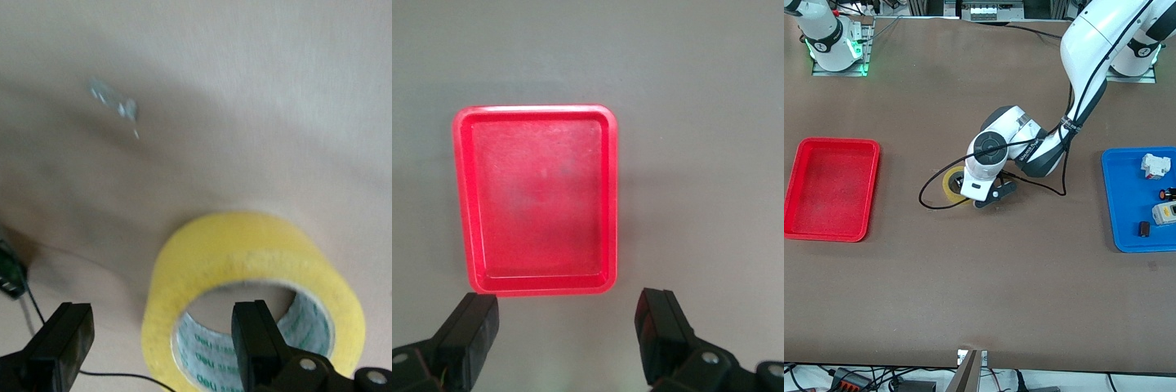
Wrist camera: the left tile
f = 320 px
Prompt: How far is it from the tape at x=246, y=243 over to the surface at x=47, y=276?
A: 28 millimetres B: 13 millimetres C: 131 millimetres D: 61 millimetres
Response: C

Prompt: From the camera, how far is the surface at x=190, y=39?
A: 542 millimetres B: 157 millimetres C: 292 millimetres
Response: B

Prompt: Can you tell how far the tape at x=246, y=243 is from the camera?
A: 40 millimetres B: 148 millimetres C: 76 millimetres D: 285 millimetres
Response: B

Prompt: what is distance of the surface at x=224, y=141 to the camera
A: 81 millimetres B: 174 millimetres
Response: B

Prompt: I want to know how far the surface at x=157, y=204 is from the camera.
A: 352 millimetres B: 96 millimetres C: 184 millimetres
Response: C

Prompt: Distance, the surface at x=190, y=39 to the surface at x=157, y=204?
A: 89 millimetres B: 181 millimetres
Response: A

